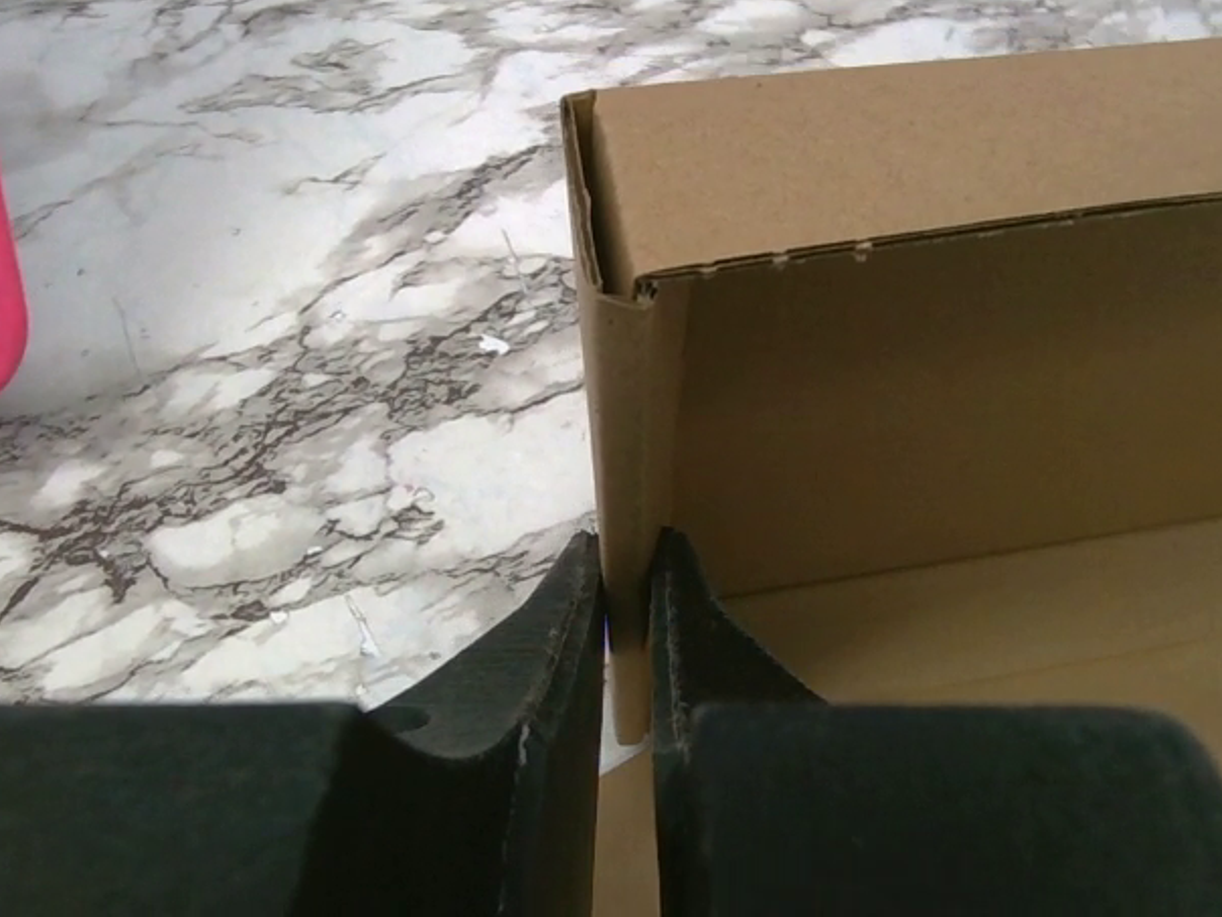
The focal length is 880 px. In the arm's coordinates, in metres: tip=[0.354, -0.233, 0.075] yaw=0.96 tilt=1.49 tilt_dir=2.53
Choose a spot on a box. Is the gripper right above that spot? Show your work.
Box: at (1055, 318)
Spot straight below the gripper: (631, 552)
Error right in the picture: about 0.062 m
Error up in the picture: about 0.019 m
Picture right, in the arm's axes = (cos(yaw), sin(yaw)) = (cos(0.96), sin(0.96)) = (0.574, 0.819)
Picture up, in the arm's axes = (-sin(yaw), cos(yaw)) = (-0.819, 0.574)
Move = error right * picture right + error up * picture up = 0.062 * (0.574, 0.819) + 0.019 * (-0.819, 0.574) = (0.020, 0.062) m
Target = tip + move = (0.354, -0.233) + (0.020, 0.062) = (0.374, -0.171) m
Length of the move = sqrt(0.020^2 + 0.062^2) = 0.065 m
Lined up (within 0.02 m)? 0.065 >= 0.02, so no
